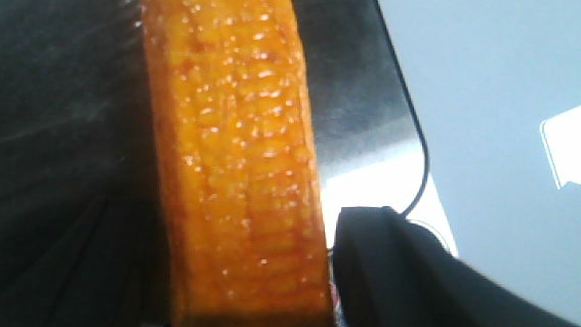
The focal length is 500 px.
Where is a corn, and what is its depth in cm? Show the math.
Pixel: (251, 313)
Edges: (157, 149), (312, 133)
Apparent span = √((312 − 157)² + (149 − 133)²) = 156 px
Real span ≈ 3.4 cm
Distance from the camera = focal length × real span ÷ apparent span = 500 × 3.4 ÷ 156 = 10.9 cm
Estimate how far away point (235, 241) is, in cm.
9.9
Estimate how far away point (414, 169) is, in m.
0.164
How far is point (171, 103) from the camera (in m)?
0.105
